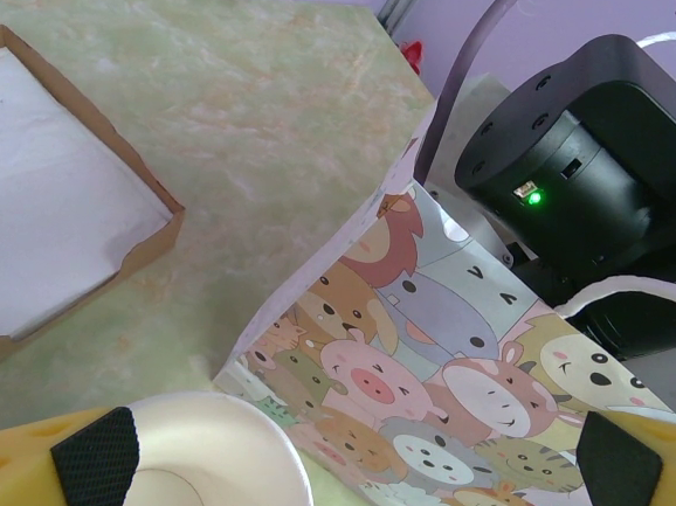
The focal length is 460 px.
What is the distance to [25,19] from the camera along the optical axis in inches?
17.44

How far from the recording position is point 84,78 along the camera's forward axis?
1.447 ft

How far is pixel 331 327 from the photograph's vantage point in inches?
9.01

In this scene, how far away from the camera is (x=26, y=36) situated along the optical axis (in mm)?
434

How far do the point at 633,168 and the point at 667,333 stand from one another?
0.232 feet

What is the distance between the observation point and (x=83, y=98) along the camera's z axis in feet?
1.21

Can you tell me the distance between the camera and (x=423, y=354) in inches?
7.99

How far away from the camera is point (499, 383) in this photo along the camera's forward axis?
19.1 cm

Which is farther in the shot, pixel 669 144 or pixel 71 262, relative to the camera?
pixel 71 262

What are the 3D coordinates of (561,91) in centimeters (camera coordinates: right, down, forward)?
(7.2, -5.2, 14.5)

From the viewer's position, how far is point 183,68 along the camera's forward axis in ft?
1.66

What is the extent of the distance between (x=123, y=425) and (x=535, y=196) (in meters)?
0.14

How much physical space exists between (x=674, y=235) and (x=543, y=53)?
24.24 inches

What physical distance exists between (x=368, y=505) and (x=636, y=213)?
12.28 inches

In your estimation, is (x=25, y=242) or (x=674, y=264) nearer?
(x=674, y=264)

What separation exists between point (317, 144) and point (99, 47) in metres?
0.24

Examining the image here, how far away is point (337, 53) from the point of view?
26.06 inches

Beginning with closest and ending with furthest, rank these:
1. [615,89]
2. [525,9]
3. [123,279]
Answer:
1. [615,89]
2. [123,279]
3. [525,9]

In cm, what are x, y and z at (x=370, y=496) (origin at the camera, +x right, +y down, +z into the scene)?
(2.5, 18.7, 34.8)

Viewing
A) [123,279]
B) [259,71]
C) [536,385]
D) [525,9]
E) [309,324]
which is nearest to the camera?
[536,385]

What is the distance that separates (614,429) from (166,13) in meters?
0.60

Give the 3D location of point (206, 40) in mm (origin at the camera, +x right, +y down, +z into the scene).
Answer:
(-155, -251, 547)

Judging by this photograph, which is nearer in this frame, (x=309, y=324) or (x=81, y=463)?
(x=81, y=463)
